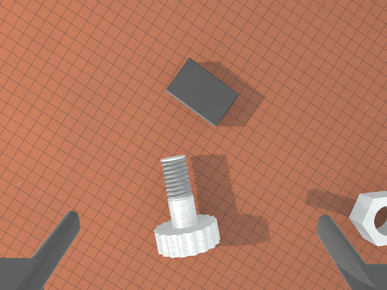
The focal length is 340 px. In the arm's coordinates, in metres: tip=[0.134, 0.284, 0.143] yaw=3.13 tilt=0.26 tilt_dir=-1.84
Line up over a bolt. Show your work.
Bolt: pixel (184, 216)
Spot straight below the gripper: (188, 182)
Offset right in the picture ≈ -0.005 m
Offset up in the picture ≈ -0.020 m
Picture right, in the arm's axes = (cos(yaw), sin(yaw)) = (cos(3.13), sin(3.13)) = (-1.000, 0.012)
Picture up, in the arm's axes = (-sin(yaw), cos(yaw)) = (-0.012, -1.000)
Move = offset right × picture right + offset up × picture up = -0.005 × (-1.000, 0.012) + (-0.020) × (-0.012, -1.000) = (0.005, 0.020) m
New position = tip + move = (0.134, 0.284) + (0.005, 0.020) = (0.139, 0.304) m
Distance to move = √(0.005² + 0.020²) = 0.021 m
Lined up before moving (within 0.02 m)? 0.021 ≥ 0.02, so no
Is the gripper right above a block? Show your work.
Block: pixel (202, 92)
Spot straight below the gripper: (188, 182)
Offset right in the picture ≈ 0.009 m
Offset up in the picture ≈ 0.072 m
Picture right, in the arm's axes = (cos(yaw), sin(yaw)) = (cos(3.13), sin(3.13)) = (-1.000, 0.012)
Picture up, in the arm's axes = (-sin(yaw), cos(yaw)) = (-0.012, -1.000)
Move = offset right × picture right + offset up × picture up = 0.009 × (-1.000, 0.012) + 0.072 × (-0.012, -1.000) = (-0.010, -0.072) m
New position = tip + move = (0.134, 0.284) + (-0.010, -0.072) = (0.124, 0.212) m
Distance to move = √((-0.010)² + (-0.072)²) = 0.073 m
Lined up (within 0.02 m)? 0.073 ≥ 0.02, so no
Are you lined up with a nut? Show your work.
Nut: pixel (366, 216)
Spot straight below the gripper: (188, 182)
Offset right in the picture ≈ 0.140 m
Offset up in the picture ≈ -0.024 m
Picture right, in the arm's axes = (cos(yaw), sin(yaw)) = (cos(3.13), sin(3.13)) = (-1.000, 0.012)
Picture up, in the arm's axes = (-sin(yaw), cos(yaw)) = (-0.012, -1.000)
Move = offset right × picture right + offset up × picture up = 0.140 × (-1.000, 0.012) + (-0.024) × (-0.012, -1.000) = (-0.140, 0.026) m
New position = tip + move = (0.134, 0.284) + (-0.140, 0.026) = (-0.006, 0.310) m
Distance to move = √((-0.140)² + 0.026²) = 0.142 m
Lined up (within 0.02 m)? 0.142 ≥ 0.02, so no
